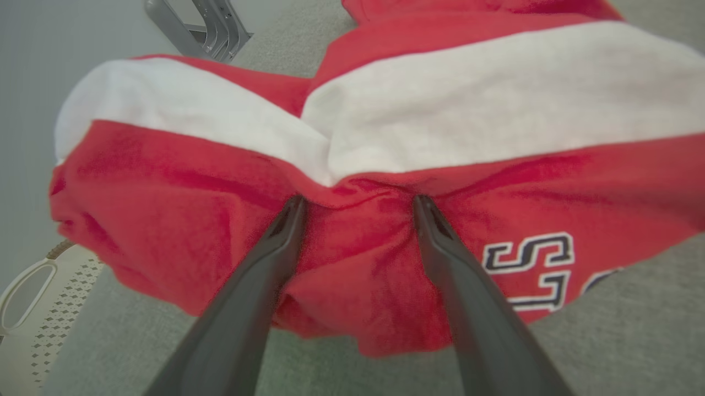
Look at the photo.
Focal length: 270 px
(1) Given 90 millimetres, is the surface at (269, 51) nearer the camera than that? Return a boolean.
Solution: False
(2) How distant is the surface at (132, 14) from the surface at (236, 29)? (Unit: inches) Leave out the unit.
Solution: 7.8
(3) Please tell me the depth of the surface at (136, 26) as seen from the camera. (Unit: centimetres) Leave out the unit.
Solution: 40.7
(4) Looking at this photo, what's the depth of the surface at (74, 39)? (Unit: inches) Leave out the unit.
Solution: 13.2
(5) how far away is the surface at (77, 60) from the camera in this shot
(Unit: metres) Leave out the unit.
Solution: 0.346
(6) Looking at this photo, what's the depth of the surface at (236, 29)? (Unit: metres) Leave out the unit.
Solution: 0.554
